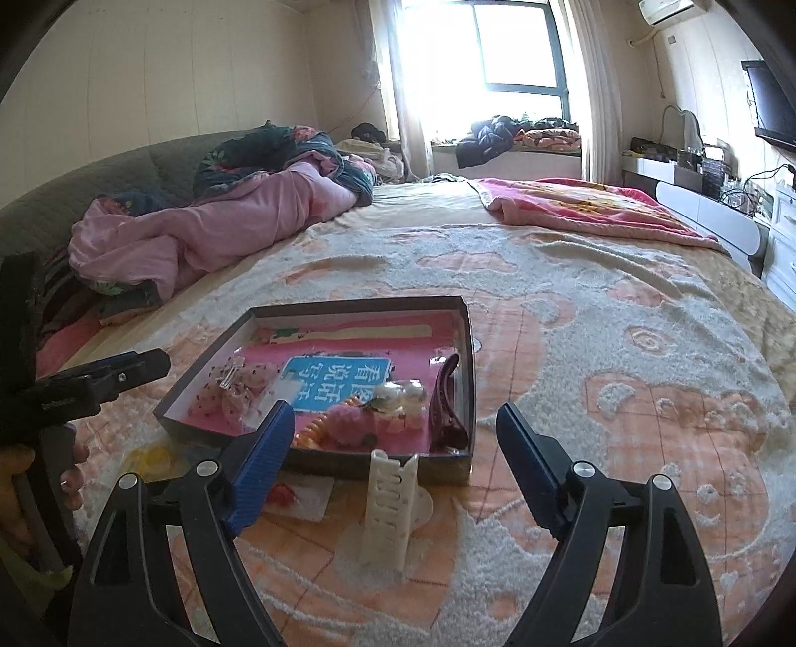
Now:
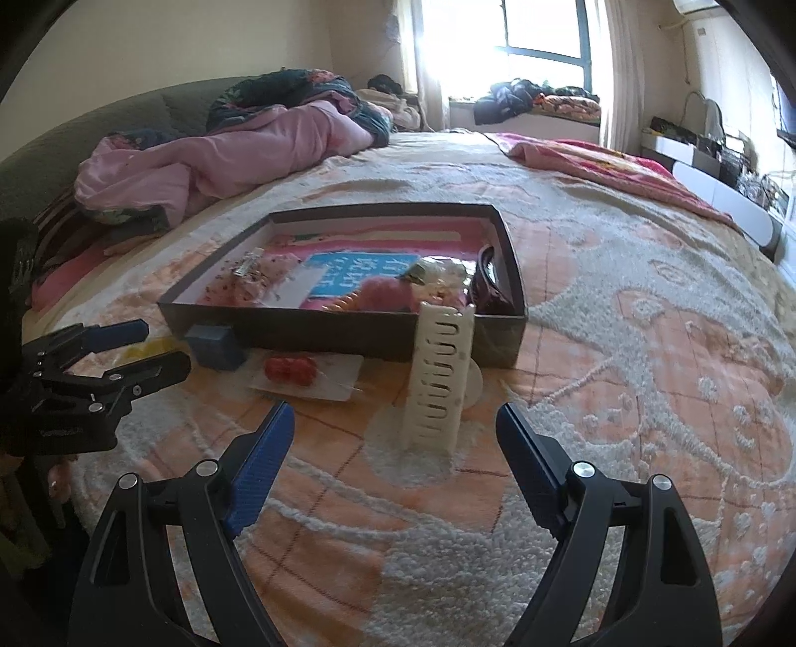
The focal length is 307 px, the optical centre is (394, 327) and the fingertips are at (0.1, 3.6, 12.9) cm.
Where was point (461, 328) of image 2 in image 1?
[404, 479]
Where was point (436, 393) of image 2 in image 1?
[386, 528]
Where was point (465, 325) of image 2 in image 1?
[408, 476]
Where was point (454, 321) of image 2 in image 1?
[398, 473]
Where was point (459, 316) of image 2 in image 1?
[402, 470]
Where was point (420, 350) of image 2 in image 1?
[372, 494]
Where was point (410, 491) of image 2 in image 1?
[370, 595]
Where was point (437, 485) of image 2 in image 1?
[391, 591]
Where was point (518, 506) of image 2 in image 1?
[453, 609]
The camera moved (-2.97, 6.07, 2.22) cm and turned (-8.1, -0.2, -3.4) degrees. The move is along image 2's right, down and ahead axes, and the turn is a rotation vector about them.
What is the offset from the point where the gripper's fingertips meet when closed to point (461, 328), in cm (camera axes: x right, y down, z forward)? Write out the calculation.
Same point in image 1: (404, 479)
Lens distortion: too large to triangulate
Estimated depth ≈ 14.2 cm
Right of the camera = (x − centre x) × depth / focal length = (461 − 394) × 14.2 / 307 = 3.1 cm
Down from the camera = (y − centre y) × depth / focal length = (328 − 327) × 14.2 / 307 = 0.0 cm
Offset = (right, down, depth) − fingertips = (3.1, 0.0, 14.2) − (0.1, 3.6, 12.9) = (3.0, -3.6, 1.3) cm
Would the fingertips close on that exact spot? no
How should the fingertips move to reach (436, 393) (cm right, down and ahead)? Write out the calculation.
Same point in image 1: (386, 528)
Lens distortion: too large to triangulate
Estimated depth ≈ 13.6 cm
Right of the camera = (x − centre x) × depth / focal length = (436 − 394) × 13.6 / 307 = 1.9 cm
Down from the camera = (y − centre y) × depth / focal length = (393 − 327) × 13.6 / 307 = 2.9 cm
Offset = (right, down, depth) − fingertips = (1.9, 2.9, 13.6) − (0.1, 3.6, 12.9) = (1.8, -0.7, 0.7) cm
Would the fingertips close on that exact spot? maybe
